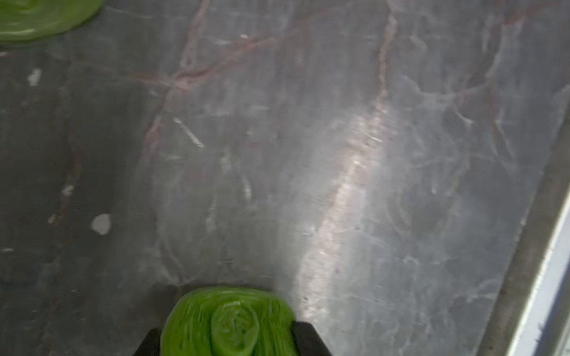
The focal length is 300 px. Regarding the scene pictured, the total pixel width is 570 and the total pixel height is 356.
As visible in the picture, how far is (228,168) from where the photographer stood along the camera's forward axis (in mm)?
109

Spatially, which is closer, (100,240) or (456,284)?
(100,240)

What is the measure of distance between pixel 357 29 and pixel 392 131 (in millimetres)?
36

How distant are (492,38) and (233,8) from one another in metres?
0.09

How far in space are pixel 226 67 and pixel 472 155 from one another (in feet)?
0.31

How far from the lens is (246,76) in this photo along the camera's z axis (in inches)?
4.23

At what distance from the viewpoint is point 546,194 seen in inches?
5.17

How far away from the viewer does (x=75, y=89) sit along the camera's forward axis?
96 mm

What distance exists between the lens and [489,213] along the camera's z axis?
0.13 m

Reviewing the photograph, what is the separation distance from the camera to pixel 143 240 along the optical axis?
4.12 inches

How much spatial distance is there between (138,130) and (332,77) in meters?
0.07

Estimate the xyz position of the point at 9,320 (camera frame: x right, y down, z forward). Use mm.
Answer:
(-105, 51, 97)

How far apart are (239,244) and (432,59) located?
9.3cm

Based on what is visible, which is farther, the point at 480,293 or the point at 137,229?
the point at 480,293

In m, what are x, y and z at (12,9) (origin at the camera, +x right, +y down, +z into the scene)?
(-0.076, -0.044, 0.071)

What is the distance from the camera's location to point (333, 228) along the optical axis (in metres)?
0.12

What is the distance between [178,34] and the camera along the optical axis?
10.2 centimetres

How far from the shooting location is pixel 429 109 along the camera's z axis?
0.12 m

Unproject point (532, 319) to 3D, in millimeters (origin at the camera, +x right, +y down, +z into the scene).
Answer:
(91, 50, 134)

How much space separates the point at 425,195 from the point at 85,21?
0.14m
